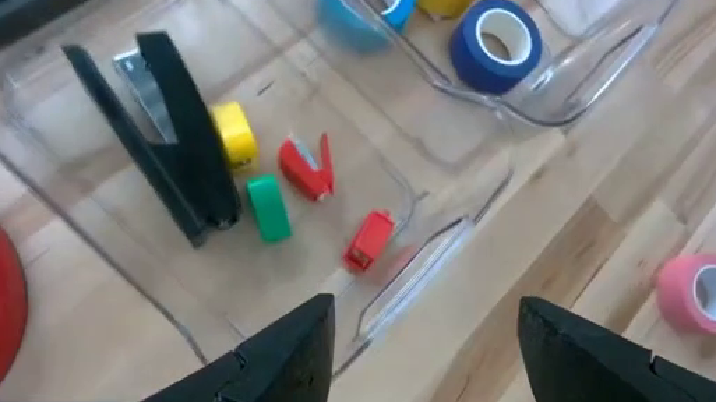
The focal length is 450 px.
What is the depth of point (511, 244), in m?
0.327
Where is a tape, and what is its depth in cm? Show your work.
Position in the image: (702, 298)
Edge pixels: (701, 254), (701, 331)
Size in pixels = 331 - 254 = 77 px
Physical size ≈ 5.8 cm
Distance from the camera = focal length · physical size / size in pixels = 450 · 5.8 / 77 = 33.9 cm
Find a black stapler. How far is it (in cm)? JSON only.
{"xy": [182, 164], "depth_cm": 24.3}
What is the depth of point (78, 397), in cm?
24.3
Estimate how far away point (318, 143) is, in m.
0.300
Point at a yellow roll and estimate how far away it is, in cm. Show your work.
Position in the image: (235, 130)
Edge pixels: (225, 104), (248, 170)
Size in pixels = √((248 - 225)² + (170 - 104)²) = 70 px
Physical size ≈ 4.0 cm
Distance from the camera = focal length · physical size / size in pixels = 450 · 4.0 / 70 = 25.7 cm
